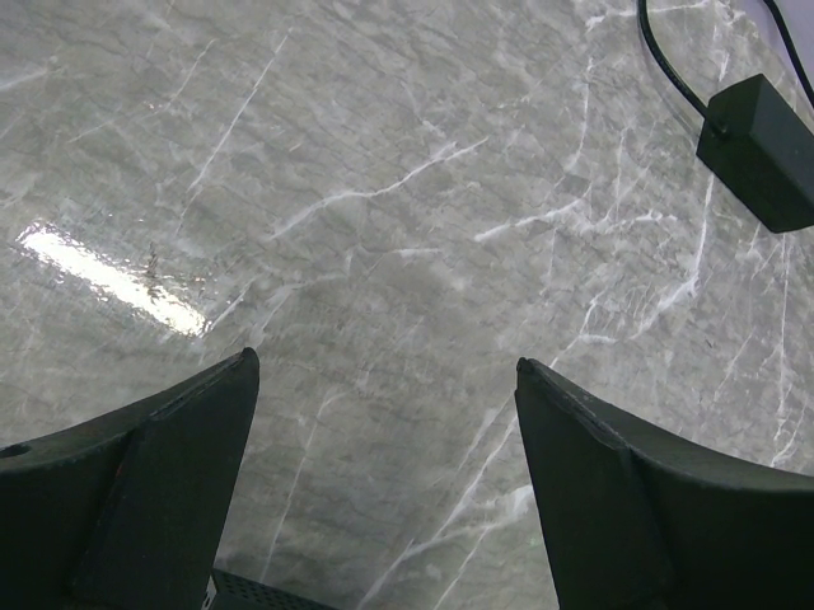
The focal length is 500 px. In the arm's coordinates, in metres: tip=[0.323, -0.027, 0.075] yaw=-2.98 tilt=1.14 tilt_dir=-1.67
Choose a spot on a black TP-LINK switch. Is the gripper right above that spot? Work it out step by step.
Black TP-LINK switch: at (756, 145)
Spot straight below the gripper: (315, 376)
Offset right in the image ≈ 0.279 m
Offset up in the image ≈ 0.160 m
Image right, in the arm's axes = (cos(yaw), sin(yaw)) = (cos(-2.98), sin(-2.98)) = (-0.987, -0.161)
Image up, in the arm's axes = (-sin(yaw), cos(yaw)) = (0.161, -0.987)
Move = offset right × image right + offset up × image up = 0.279 × (-0.987, -0.161) + 0.160 × (0.161, -0.987) = (-0.250, -0.203) m
New position = tip + move = (0.323, -0.027) + (-0.250, -0.203) = (0.073, -0.230) m
Length of the move = √((-0.250)² + (-0.203)²) = 0.322 m
Lined up (within 0.02 m)? 0.322 ≥ 0.02, so no
